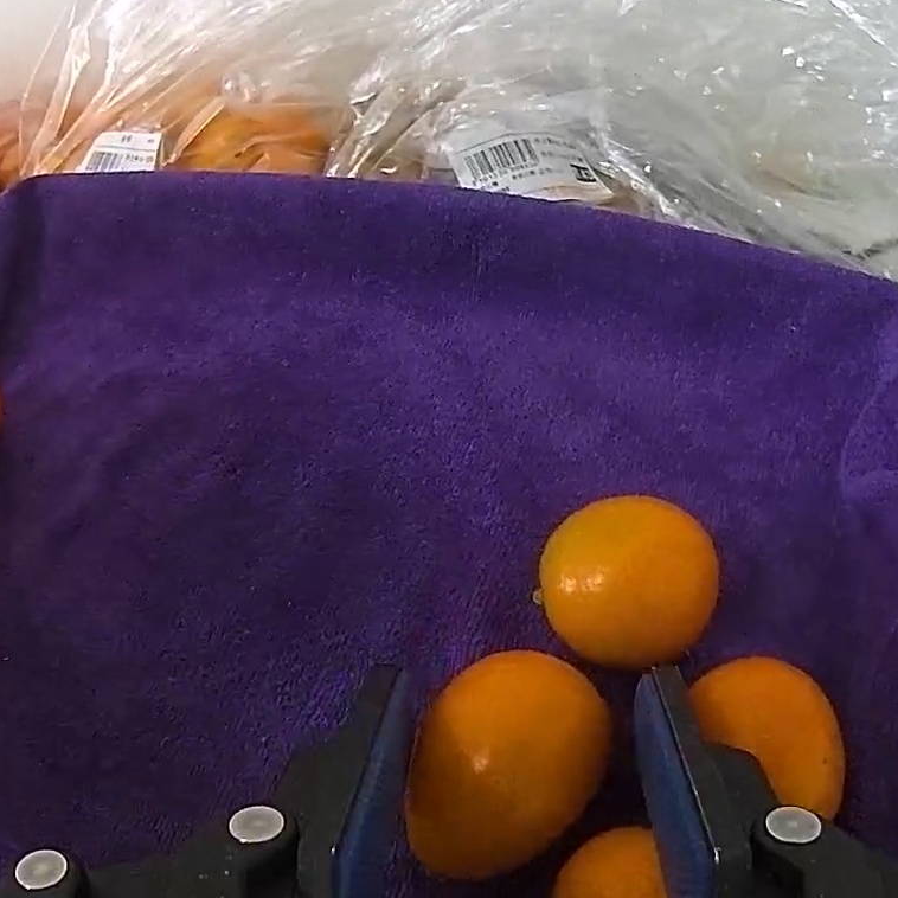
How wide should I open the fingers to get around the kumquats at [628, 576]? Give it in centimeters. Around 3.4 cm across.
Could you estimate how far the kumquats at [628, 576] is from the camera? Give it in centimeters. 12.8 cm, roughly.
